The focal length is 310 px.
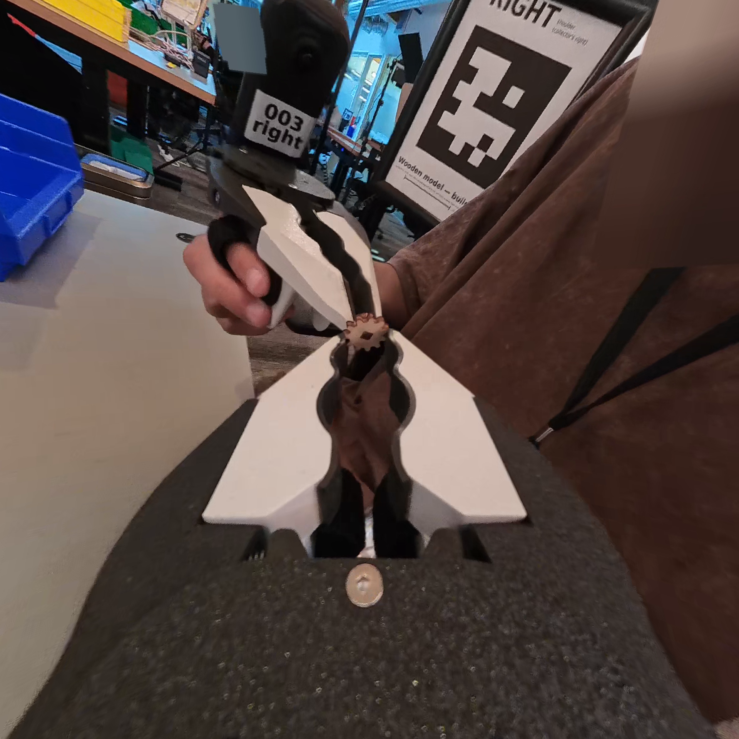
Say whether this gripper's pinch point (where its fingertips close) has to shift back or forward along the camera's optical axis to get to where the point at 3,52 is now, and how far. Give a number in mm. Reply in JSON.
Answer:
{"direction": "forward", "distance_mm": 1173}

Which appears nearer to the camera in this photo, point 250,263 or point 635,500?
point 250,263

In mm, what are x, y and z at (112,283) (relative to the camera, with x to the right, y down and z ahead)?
(-279, -93, 337)

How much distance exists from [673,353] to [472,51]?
48.4 cm

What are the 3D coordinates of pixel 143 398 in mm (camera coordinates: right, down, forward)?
(-185, 24, 254)

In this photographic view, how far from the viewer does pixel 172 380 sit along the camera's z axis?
28.0 cm

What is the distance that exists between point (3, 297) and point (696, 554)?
1.785 ft

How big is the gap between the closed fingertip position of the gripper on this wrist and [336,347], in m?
0.035

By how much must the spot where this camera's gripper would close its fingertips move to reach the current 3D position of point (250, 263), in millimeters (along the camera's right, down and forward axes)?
(-60, -39, 3)

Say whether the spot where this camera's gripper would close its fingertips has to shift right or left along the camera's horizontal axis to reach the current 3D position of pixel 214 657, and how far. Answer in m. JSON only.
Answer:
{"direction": "left", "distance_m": 0.021}

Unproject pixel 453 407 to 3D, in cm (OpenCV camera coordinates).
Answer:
(2.5, 1.1, 9.2)

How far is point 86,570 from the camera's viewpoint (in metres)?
0.166

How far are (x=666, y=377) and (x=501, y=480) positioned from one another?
0.227m

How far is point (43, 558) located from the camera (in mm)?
162

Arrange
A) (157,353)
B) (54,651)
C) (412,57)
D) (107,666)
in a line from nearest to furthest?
(107,666), (54,651), (157,353), (412,57)

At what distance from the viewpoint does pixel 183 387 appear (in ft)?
0.916

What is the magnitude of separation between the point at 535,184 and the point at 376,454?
29.8 centimetres

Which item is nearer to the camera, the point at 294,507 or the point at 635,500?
the point at 294,507

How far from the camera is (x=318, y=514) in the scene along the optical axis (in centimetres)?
7.1

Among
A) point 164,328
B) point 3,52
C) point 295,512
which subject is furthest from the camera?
point 3,52

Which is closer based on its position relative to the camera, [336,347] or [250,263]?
[336,347]

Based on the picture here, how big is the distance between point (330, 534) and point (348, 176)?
412.5 centimetres

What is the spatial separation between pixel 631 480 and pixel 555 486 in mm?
210

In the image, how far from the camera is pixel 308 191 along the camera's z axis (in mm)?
192

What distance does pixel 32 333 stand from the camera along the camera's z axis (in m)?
0.254

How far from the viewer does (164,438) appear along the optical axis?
23.7cm

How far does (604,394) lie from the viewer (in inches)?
9.24
